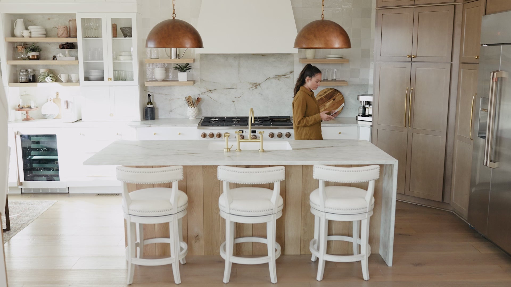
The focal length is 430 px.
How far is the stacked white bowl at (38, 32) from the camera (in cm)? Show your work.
Edges: (28, 29), (45, 29)
Real span ≈ 21.0 cm
Span in pixels = 45 − 28 = 17 px
Distance from the camera = focal length × real span ÷ span in pixels = 430 × 21.0 ÷ 17 = 531.2 cm
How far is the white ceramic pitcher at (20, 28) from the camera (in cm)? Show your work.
Edges: (20, 18), (19, 37)
Real span ≈ 23.4 cm
Span in pixels = √((20 − 19)² + (37 − 18)²) = 19 px
Distance from the camera = focal length × real span ÷ span in pixels = 430 × 23.4 ÷ 19 = 529.6 cm
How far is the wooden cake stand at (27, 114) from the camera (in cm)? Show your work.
Edges: (15, 109), (38, 108)
Real span ≈ 29.7 cm
Span in pixels = √((38 − 15)² + (109 − 108)²) = 23 px
Distance from the camera = focal length × real span ÷ span in pixels = 430 × 29.7 ÷ 23 = 555.3 cm
